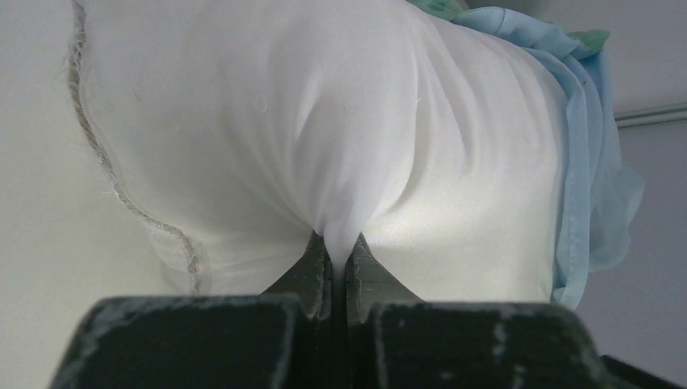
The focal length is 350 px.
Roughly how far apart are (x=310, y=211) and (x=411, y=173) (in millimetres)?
53

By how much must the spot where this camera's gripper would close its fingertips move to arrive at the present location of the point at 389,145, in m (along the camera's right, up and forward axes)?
(0.021, 0.039, 0.003)

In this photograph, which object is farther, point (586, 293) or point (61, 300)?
point (586, 293)

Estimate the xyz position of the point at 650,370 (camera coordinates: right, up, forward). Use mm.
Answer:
(547, -315, 620)

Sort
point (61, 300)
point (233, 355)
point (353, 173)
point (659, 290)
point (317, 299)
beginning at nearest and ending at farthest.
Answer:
point (233, 355) < point (317, 299) < point (353, 173) < point (61, 300) < point (659, 290)

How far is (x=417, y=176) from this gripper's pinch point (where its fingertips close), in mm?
48

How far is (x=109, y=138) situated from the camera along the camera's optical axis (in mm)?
234

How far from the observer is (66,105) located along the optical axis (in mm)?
225

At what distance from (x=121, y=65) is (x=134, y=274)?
5.66 inches

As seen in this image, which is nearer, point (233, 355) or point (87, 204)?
point (233, 355)

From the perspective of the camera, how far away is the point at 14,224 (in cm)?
20.8

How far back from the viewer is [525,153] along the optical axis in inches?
8.79

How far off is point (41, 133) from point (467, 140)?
0.259 meters

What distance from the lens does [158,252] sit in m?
0.254

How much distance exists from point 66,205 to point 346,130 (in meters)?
0.200

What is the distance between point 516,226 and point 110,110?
0.276 meters

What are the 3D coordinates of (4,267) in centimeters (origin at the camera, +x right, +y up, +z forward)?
(-20.3, -4.3, 20.5)

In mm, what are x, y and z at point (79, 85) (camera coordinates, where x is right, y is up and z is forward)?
(-176, 73, 228)

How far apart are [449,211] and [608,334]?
730mm

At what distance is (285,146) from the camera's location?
0.525ft

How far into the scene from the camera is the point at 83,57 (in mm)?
228

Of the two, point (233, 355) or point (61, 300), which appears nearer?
point (233, 355)

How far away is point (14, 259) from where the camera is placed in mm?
208

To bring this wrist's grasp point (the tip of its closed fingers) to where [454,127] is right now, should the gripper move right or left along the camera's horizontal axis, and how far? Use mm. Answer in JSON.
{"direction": "right", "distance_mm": 59}

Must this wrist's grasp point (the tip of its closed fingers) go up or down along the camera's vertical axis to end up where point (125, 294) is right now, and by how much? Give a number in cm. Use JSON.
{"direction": "down", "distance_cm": 5.3}

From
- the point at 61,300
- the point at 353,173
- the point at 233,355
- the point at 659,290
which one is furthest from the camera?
the point at 659,290

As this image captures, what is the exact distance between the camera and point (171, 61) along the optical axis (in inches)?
8.38
